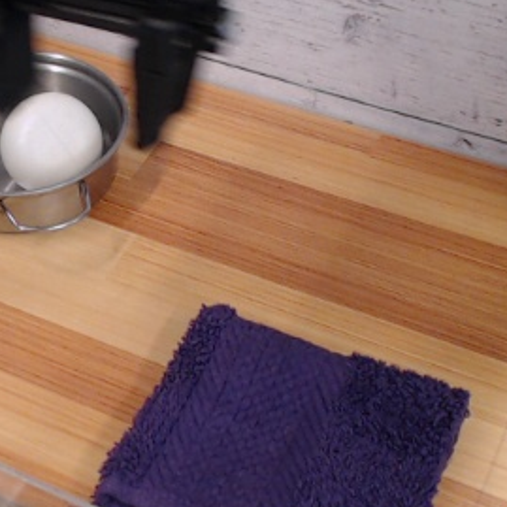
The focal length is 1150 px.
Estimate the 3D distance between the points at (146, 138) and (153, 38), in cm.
4.0
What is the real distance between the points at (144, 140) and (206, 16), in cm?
4.9
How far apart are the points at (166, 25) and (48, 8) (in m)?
0.047
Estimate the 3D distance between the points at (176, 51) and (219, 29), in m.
0.015
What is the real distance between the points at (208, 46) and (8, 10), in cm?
7.2
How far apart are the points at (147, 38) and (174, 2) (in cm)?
1.3
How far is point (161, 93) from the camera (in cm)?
35.7
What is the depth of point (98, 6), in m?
0.357
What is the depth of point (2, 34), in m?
0.379
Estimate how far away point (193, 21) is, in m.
0.346
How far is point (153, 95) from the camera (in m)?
0.359
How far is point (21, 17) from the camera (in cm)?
38.8
